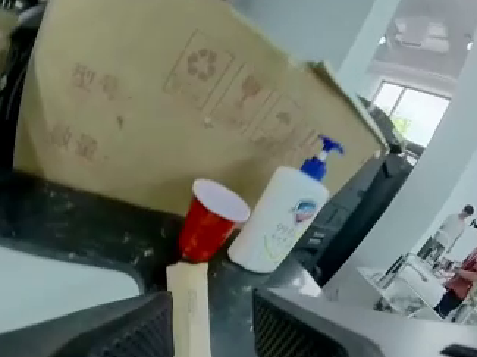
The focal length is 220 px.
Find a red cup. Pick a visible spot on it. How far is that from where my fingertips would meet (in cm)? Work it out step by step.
Where the fingertips would meet: pixel (224, 290), depth ≈ 11.0 cm
Red cup: pixel (213, 222), depth ≈ 23.9 cm
Ahead = object depth − fingertip depth = 23.9 − 11.0 = 12.9 cm
Right of the fingertips ≈ -0.4 cm
Down from the fingertips ≈ -1.6 cm
Distance = √(ahead² + right² + down²) = √(12.9² + (-0.4)² + (-1.6)²) = 13.0 cm
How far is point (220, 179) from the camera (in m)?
0.311
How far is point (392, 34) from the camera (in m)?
2.716
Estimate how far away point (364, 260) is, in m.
1.056
